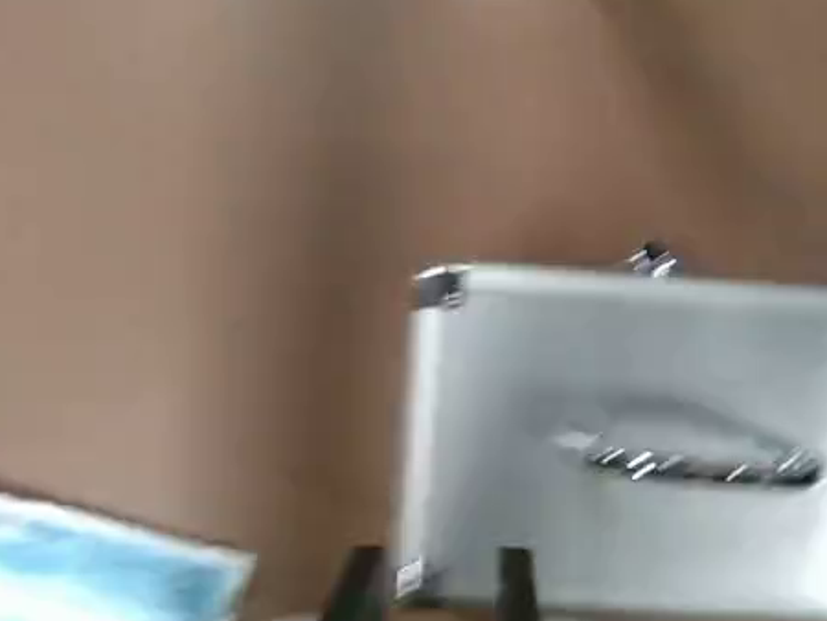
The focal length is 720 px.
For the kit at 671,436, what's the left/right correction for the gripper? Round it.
Something like 10 cm right.
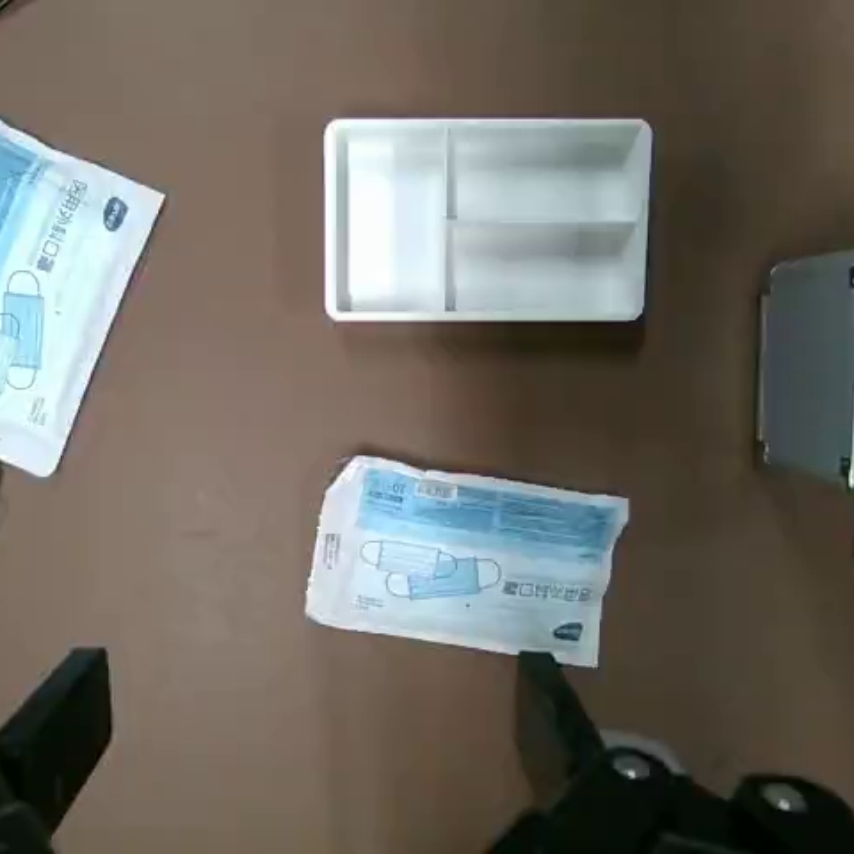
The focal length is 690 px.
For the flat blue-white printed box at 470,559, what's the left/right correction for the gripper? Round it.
Something like 10 cm right.
